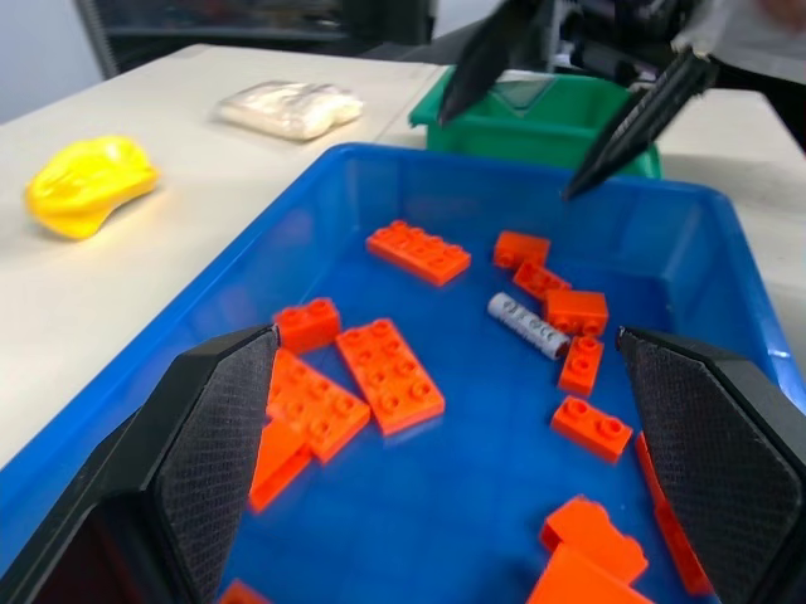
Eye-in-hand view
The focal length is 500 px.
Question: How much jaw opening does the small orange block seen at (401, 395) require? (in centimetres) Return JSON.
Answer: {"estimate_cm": 3.0}

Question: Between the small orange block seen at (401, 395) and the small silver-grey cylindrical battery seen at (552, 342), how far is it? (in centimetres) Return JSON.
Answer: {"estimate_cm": 8.1}

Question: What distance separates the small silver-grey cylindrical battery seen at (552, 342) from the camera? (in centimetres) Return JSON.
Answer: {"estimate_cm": 24.8}

